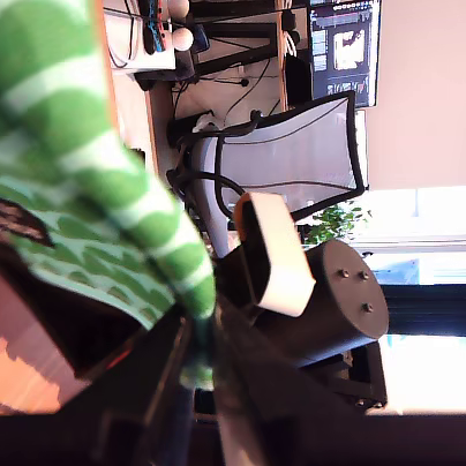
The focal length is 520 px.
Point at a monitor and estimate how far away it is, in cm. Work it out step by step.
Location: (344, 36)
Endpoints: (312, 53), (377, 53)
Span in pixels = 377 - 312 = 65 px
Physical span ≈ 36.1 cm
Depth = focal length * physical span / span in pixels = 520 * 36.1 / 65 = 288.8 cm
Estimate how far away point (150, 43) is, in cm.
165.8
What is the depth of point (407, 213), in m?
3.865
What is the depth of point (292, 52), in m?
2.877
